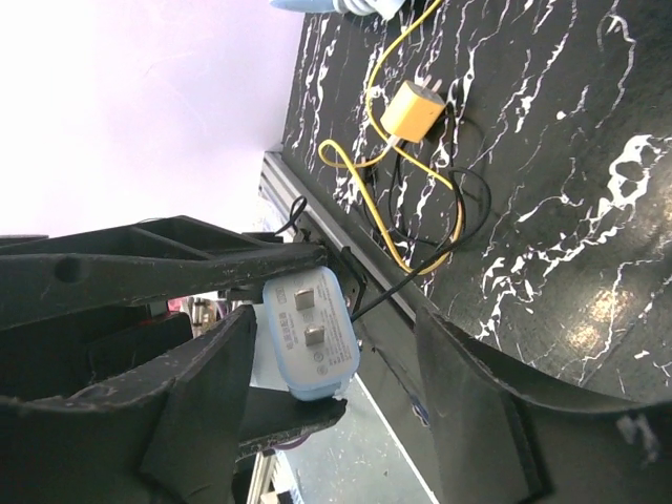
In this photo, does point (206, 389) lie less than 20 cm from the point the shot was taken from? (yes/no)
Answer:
yes
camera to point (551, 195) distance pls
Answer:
29.2 cm or so.
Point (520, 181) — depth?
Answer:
Close to 31.3 cm.
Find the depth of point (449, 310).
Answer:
Close to 38.5 cm.
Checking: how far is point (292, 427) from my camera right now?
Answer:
Approximately 15.0 cm.
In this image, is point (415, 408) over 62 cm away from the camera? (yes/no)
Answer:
no
